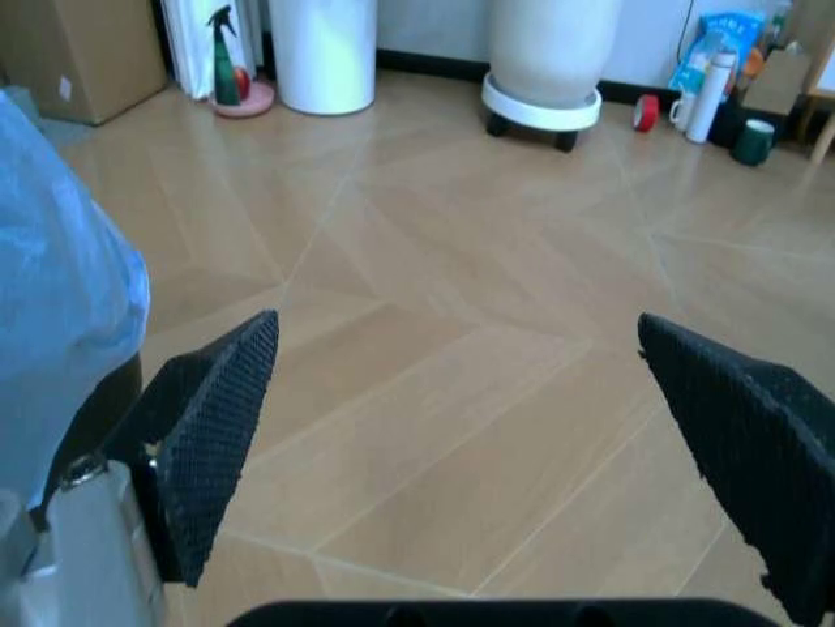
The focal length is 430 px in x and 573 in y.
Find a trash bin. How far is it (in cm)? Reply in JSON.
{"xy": [322, 38], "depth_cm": 132.1}
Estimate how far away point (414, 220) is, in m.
1.038
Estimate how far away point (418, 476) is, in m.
0.599
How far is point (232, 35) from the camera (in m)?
1.367
